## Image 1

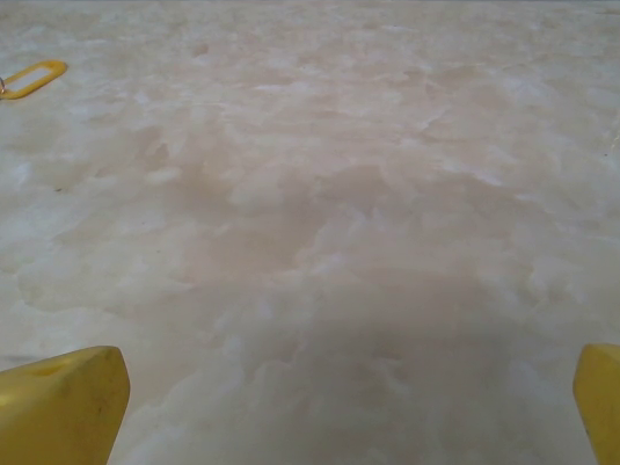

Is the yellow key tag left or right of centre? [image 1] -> left
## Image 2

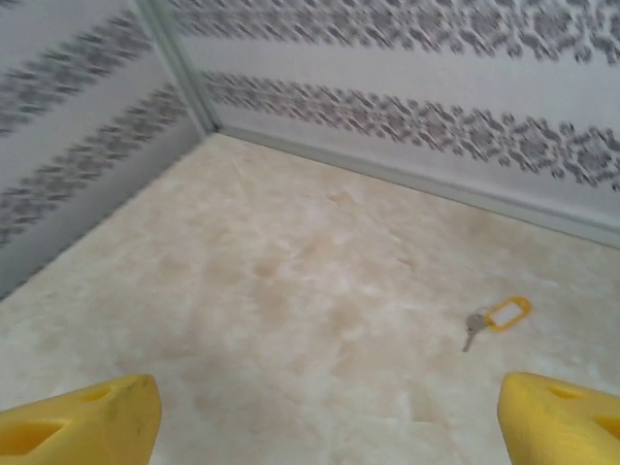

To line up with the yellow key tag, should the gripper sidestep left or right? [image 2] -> right
